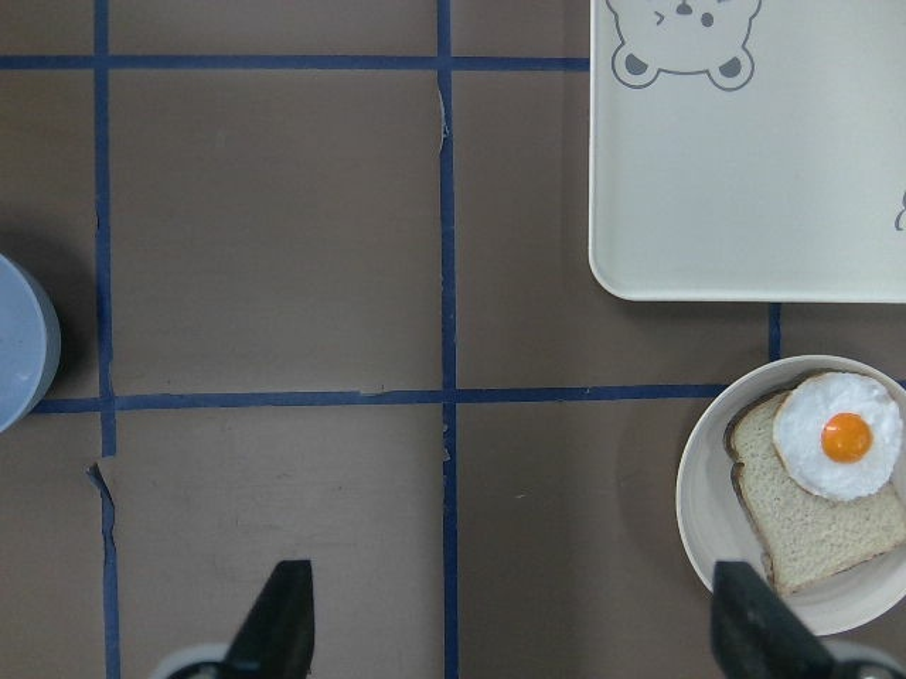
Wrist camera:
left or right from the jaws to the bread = Right.
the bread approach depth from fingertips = 0.298m.
